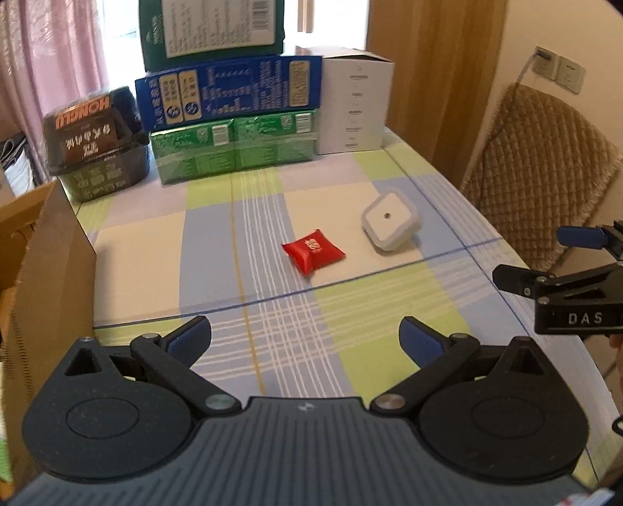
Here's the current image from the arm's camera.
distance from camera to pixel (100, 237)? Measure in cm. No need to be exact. 35cm.
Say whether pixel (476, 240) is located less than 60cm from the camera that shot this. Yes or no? Yes.
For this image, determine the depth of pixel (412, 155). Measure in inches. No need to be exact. 21in.
